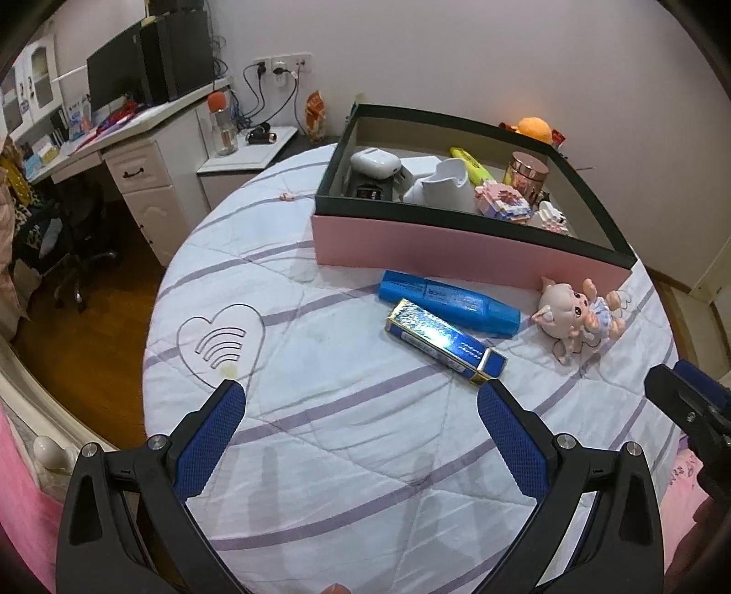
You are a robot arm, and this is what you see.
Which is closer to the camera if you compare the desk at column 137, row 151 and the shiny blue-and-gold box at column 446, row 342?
The shiny blue-and-gold box

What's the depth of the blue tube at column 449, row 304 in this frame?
17.9 centimetres

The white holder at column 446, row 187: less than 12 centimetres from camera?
No

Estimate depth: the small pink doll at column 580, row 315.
15.5 centimetres

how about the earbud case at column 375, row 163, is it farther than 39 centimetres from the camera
No

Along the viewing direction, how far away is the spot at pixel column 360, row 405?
14.8 centimetres

